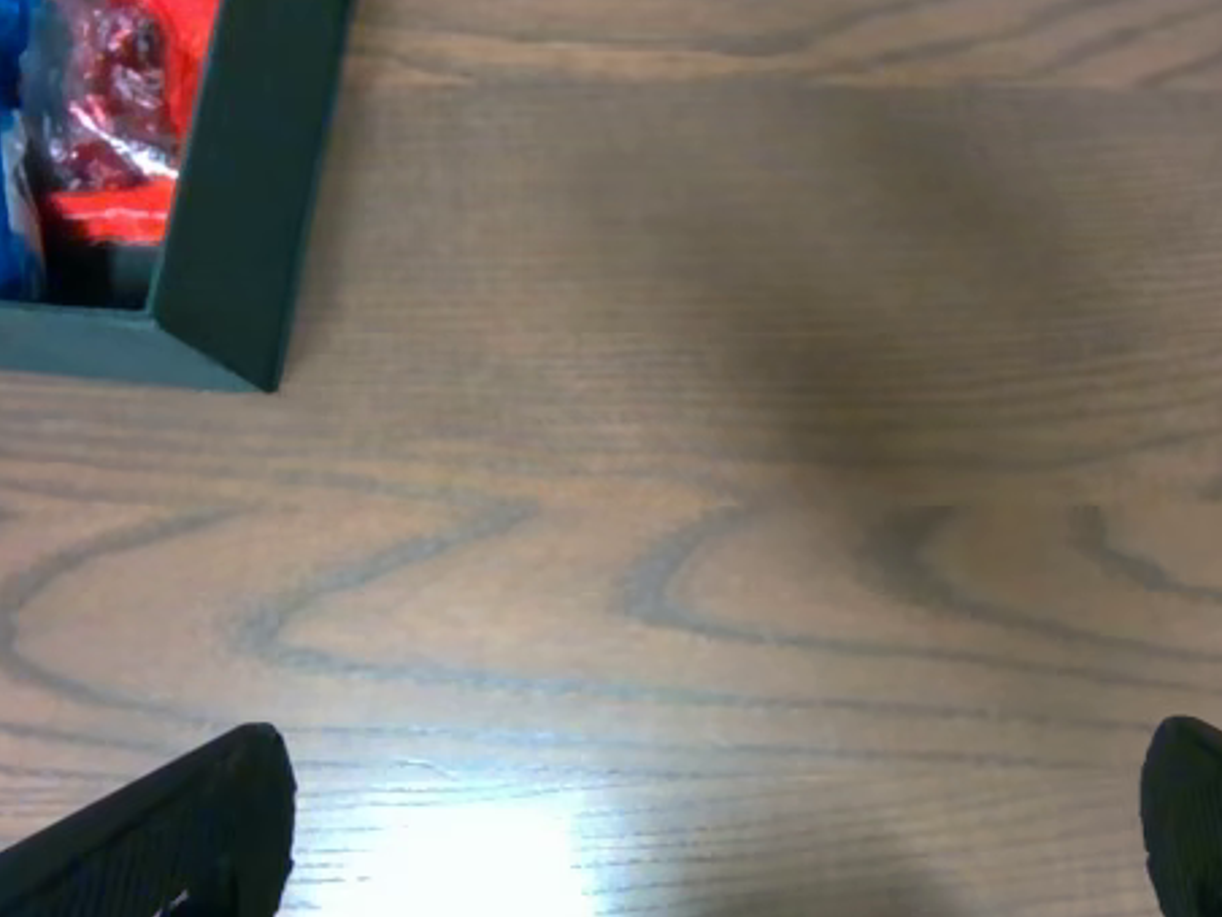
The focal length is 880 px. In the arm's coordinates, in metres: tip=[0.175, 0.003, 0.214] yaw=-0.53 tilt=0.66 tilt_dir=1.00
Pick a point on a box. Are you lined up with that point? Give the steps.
Box: at (185, 325)
Where the gripper would land if lowered straight down: (686, 711)
Error right in the image ≈ -0.157 m
Error up in the image ≈ 0.117 m
Image right, in the arm's axes = (cos(yaw), sin(yaw)) = (cos(-0.53), sin(-0.53)) = (0.863, -0.506)
Image up, in the arm's axes = (-sin(yaw), cos(yaw)) = (0.506, 0.863)
Move = error right * image right + error up * image up = -0.157 * (0.863, -0.506) + 0.117 * (0.506, 0.863) = (-0.076, 0.180) m
Target = tip + move = (0.175, 0.003) + (-0.076, 0.180) = (0.099, 0.183) m
Length of the move = sqrt((-0.076)^2 + 0.180^2) = 0.195 m
Lined up (within 0.02 m)? 0.195 >= 0.02, so no
